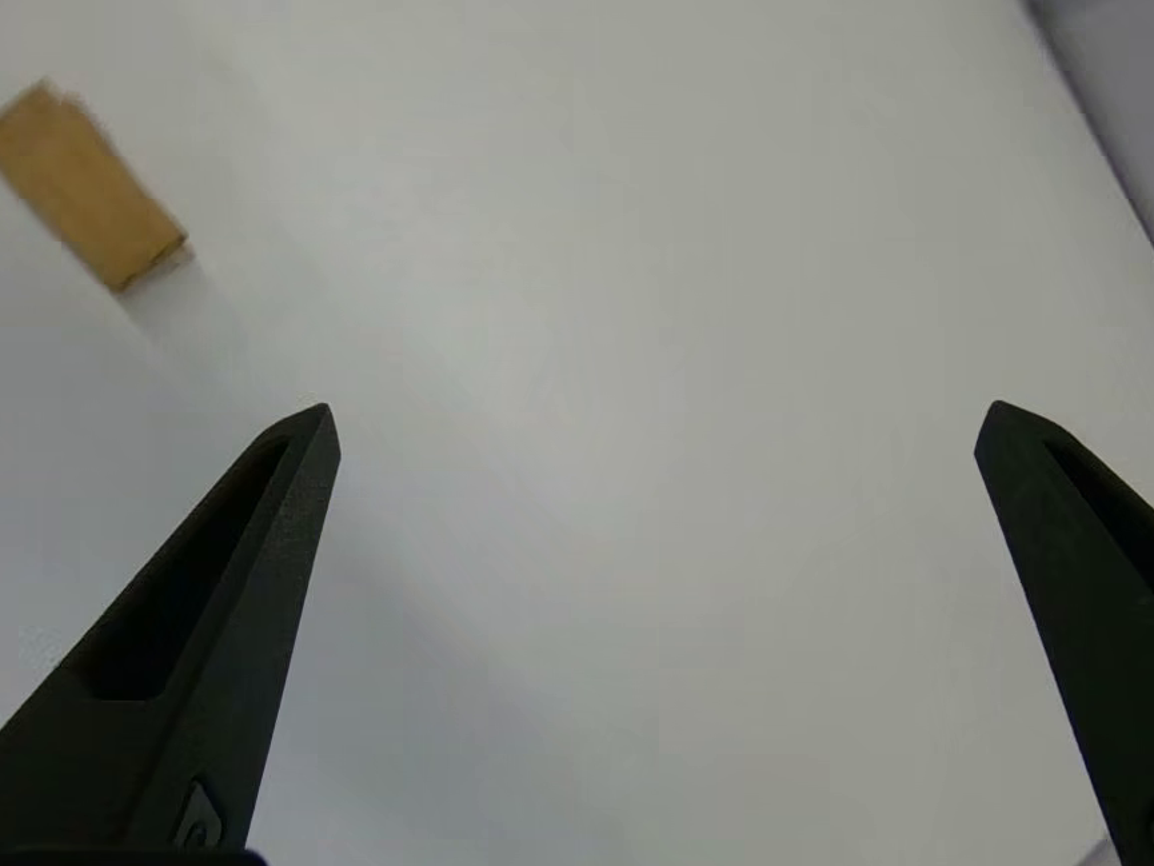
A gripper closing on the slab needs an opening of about 35 millimetres.
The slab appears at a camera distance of 284 millimetres.
